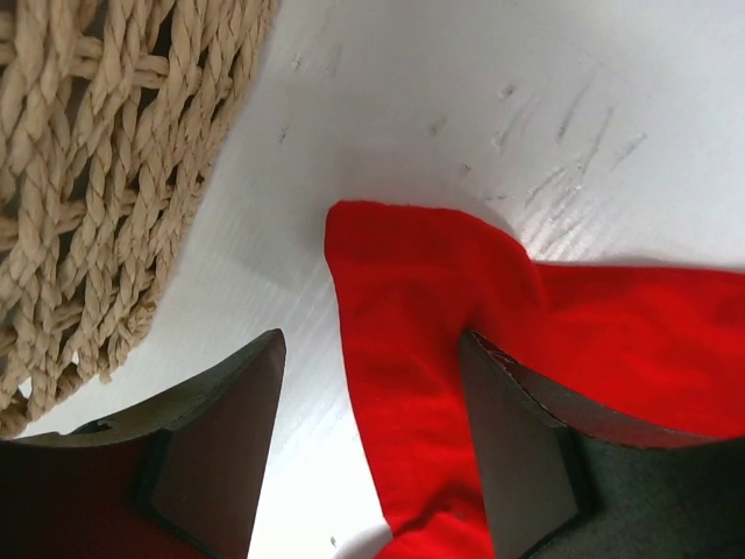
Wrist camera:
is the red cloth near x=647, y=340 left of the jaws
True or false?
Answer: False.
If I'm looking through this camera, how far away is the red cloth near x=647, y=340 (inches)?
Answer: 6.1
